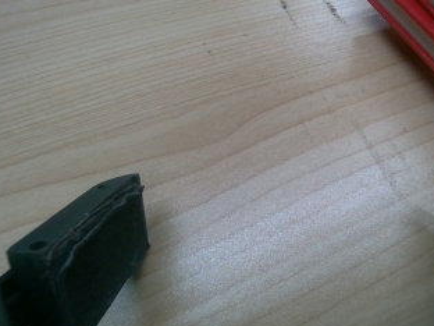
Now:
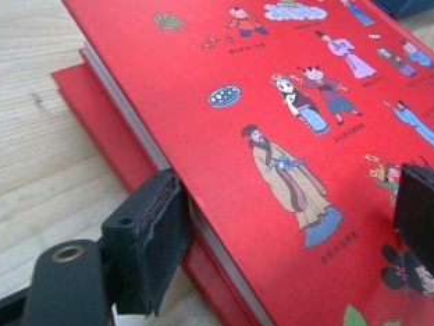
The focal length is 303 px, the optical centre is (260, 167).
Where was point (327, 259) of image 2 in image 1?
out of view
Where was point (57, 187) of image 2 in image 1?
[367, 89]
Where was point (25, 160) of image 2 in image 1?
[334, 62]
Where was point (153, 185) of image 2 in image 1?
on the gripper
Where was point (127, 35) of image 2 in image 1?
out of view
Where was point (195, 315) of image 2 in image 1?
out of view
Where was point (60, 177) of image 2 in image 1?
[368, 81]
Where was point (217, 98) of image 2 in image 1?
out of view
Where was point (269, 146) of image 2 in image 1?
out of view
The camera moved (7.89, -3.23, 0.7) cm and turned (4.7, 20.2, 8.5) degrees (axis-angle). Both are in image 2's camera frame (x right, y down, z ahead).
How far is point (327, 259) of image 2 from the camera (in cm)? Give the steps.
In image 1: out of view, so can't triangulate
Depth ~ 8.6 cm
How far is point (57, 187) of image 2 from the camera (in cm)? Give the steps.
In image 1: (367, 89)
Lens distortion: small
Without the rotation = (367, 89) rotated by (-4.7, -20.2, -8.5) degrees = (246, 112)
Shift in x = 246 - 57 = 189 px
Pixels from centre = 246 - 260 = -14 px
Depth = (focal length * move right - pixels from centre * move ahead) / shift = (303 * 7.89 - (-14) * 0.7) / 189 = (2390.67 - (-9.8)) / 189 = 2400.47 / 189 = 12.7 cm
